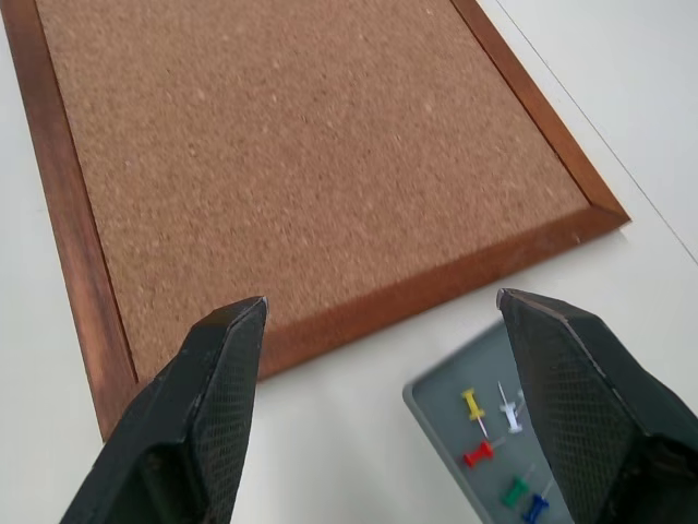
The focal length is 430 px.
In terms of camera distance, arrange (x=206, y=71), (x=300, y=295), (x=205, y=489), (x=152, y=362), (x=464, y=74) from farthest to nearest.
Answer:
(x=464, y=74), (x=206, y=71), (x=300, y=295), (x=152, y=362), (x=205, y=489)

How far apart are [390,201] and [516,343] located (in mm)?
147

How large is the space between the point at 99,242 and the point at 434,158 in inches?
7.23

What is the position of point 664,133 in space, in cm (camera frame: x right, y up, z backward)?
(23.6, 9.7, -30.8)

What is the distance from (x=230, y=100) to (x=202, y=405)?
21.9cm

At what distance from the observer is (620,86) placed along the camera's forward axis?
12.47 inches

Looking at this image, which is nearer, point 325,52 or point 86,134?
point 86,134

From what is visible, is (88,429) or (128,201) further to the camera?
(128,201)

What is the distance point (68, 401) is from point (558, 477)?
19.8cm

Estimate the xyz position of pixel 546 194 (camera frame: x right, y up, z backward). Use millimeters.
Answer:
(123, 42, -255)

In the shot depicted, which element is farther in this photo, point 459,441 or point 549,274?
point 549,274

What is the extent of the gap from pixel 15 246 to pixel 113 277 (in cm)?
6.0

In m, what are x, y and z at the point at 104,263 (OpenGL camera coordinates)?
(-0.111, 0.001, -0.199)

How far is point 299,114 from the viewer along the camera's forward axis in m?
0.247

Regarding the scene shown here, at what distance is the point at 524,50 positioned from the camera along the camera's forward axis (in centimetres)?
31.4

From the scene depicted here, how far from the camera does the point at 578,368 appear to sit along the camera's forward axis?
0.230ft

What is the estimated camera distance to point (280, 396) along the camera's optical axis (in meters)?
0.202

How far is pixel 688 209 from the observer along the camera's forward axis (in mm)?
286

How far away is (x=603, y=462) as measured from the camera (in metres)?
0.065

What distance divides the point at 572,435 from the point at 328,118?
216 mm

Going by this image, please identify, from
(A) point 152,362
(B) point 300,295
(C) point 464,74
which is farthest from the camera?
(C) point 464,74

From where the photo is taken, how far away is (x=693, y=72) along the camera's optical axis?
33.6cm

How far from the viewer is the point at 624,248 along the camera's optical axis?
0.265 metres
